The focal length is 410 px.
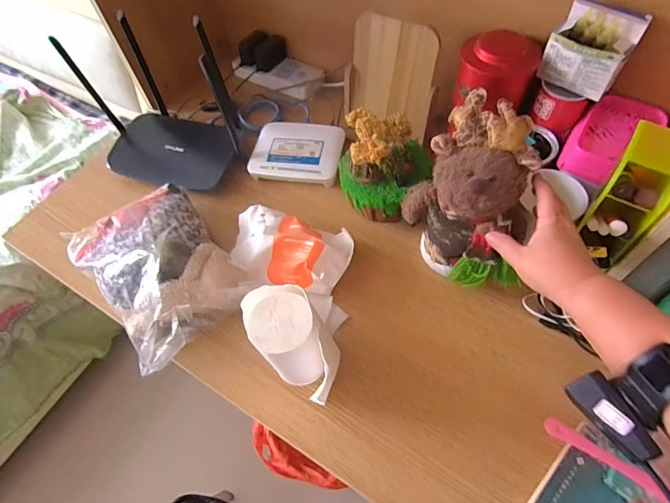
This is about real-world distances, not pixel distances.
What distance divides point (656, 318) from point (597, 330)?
44mm

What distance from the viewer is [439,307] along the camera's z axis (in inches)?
21.72

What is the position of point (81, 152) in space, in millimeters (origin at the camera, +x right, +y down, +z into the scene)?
(-640, -249, 1034)

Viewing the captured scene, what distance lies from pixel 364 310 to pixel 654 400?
0.320 metres

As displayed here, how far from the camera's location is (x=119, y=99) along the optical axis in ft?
3.502

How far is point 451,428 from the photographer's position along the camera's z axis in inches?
18.54

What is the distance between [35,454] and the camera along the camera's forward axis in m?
1.277

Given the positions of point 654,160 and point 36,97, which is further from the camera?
point 36,97

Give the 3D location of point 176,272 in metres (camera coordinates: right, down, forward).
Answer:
(-0.197, 0.026, 0.508)

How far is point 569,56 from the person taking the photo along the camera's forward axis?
1.666 feet

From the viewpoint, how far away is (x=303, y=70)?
0.812m

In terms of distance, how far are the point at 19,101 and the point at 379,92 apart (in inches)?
42.06

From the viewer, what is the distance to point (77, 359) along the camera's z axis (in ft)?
3.878

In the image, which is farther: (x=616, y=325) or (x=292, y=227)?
(x=292, y=227)

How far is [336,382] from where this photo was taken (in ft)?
1.672

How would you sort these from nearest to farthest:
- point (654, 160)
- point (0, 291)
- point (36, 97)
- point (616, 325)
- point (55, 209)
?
point (616, 325)
point (654, 160)
point (55, 209)
point (0, 291)
point (36, 97)

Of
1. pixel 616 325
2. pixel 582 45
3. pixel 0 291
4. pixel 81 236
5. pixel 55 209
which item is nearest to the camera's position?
pixel 616 325

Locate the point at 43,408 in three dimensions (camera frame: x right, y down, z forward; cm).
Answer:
(-82.8, 44.5, 116.2)

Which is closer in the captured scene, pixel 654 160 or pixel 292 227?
pixel 654 160

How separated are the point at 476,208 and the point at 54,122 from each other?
1190 millimetres

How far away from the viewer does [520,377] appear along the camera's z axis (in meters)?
0.493

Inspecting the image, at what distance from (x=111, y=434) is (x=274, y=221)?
1223 millimetres

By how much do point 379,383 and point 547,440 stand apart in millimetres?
194
